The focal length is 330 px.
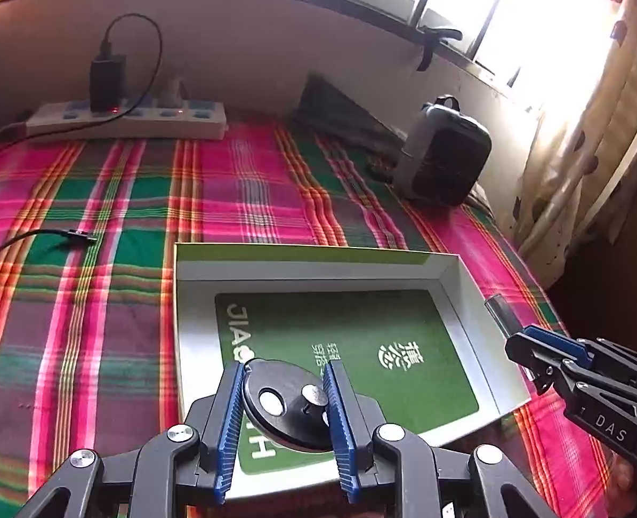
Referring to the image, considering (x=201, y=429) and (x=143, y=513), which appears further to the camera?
(x=201, y=429)

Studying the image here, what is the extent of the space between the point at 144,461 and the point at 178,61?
475 mm

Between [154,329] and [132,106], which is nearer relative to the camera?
[154,329]

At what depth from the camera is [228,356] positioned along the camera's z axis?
0.183 metres

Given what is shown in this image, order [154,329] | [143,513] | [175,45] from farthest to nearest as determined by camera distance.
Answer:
1. [175,45]
2. [154,329]
3. [143,513]

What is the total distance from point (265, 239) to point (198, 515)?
20.8cm

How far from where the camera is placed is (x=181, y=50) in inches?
14.15

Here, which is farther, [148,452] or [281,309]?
[281,309]

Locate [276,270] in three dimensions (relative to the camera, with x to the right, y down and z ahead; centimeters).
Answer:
(-2.9, 0.8, 22.9)

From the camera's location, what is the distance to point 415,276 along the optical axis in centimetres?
28.5

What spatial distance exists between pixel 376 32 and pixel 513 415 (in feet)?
1.717

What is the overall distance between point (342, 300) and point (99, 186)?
0.240 metres

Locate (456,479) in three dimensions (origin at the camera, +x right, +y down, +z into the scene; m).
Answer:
(0.034, 0.050, 0.059)

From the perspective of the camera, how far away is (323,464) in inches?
6.10

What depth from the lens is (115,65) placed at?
27.6cm

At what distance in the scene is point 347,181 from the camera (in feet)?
1.309

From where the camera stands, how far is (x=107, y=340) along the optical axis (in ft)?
0.528

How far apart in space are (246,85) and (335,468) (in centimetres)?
47.6

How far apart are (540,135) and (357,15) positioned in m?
0.403

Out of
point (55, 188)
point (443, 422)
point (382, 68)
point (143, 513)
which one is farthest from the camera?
point (382, 68)

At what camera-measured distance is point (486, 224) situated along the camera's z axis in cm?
48.6

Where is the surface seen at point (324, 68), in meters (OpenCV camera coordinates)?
(0.016, -0.292, 0.443)

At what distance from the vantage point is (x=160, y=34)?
33.2 cm
